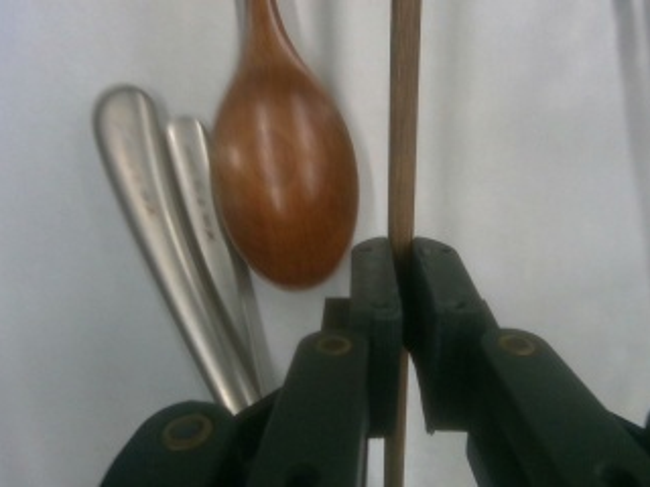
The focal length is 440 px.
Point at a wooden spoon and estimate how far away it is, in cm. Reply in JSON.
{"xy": [285, 177], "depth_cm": 11.4}
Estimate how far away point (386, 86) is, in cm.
14.4
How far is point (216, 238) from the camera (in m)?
0.132
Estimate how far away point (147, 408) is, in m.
0.136
